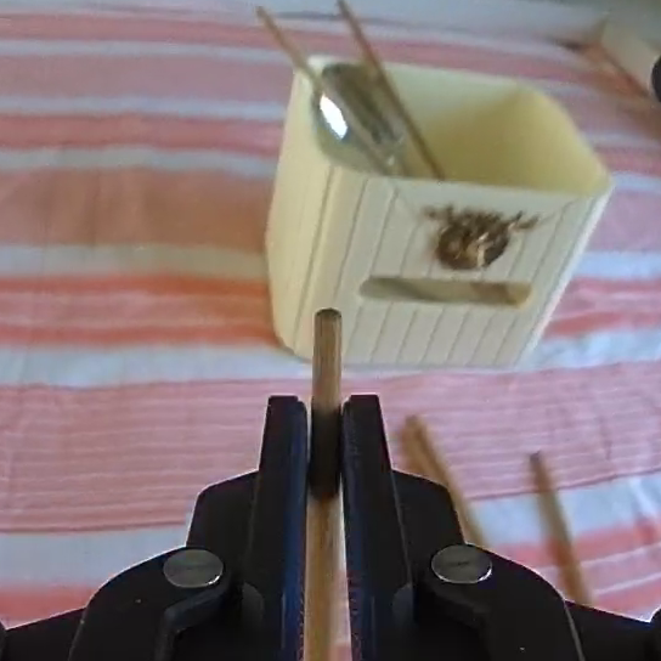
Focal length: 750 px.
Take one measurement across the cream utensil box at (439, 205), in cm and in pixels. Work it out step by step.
True size ≈ 18.1 cm
Endpoints: (419, 366), (456, 72)
Apparent size = sqrt((456 - 419)^2 + (366 - 72)^2) = 296 px
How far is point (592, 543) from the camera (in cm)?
33.9
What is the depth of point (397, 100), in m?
0.445
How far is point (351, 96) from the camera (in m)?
0.436
